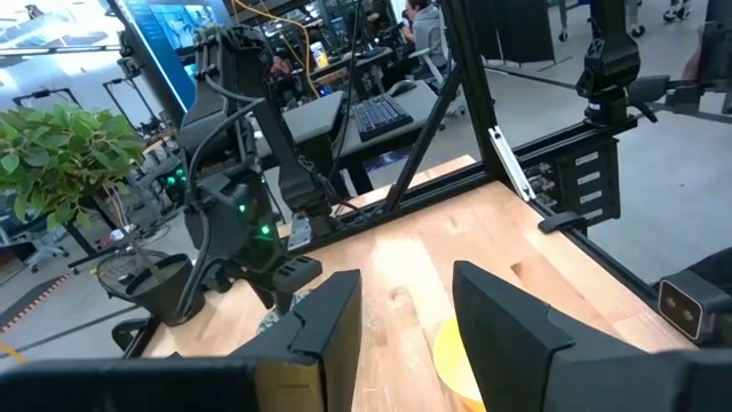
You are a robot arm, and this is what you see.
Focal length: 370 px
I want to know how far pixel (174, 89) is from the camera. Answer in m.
0.976m, roughly.
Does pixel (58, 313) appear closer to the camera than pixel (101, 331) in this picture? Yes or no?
No.
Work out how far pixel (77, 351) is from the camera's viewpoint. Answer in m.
Depth: 2.508m.
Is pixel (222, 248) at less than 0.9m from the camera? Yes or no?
Yes.
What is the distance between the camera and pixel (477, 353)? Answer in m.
Depth: 0.088m.
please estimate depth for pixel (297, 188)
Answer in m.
Depth: 0.696m.
